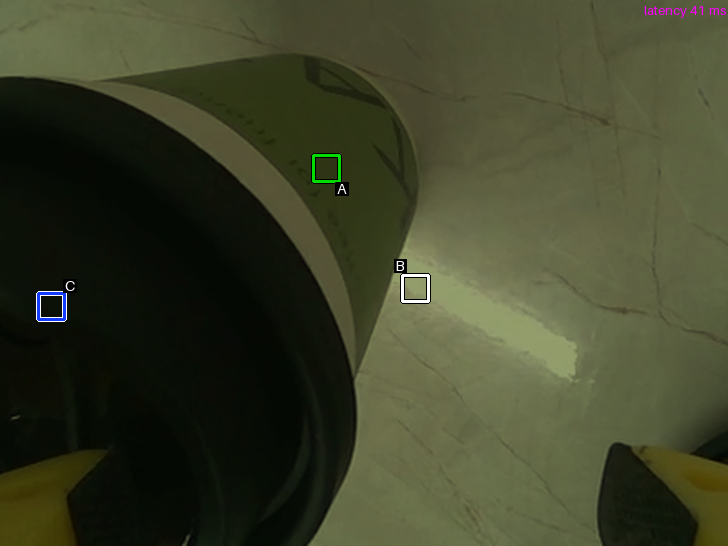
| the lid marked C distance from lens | 3.1 in |
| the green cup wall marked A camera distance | 4.7 in |
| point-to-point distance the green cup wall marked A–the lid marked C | 2.1 in |
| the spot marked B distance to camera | 8.5 in |
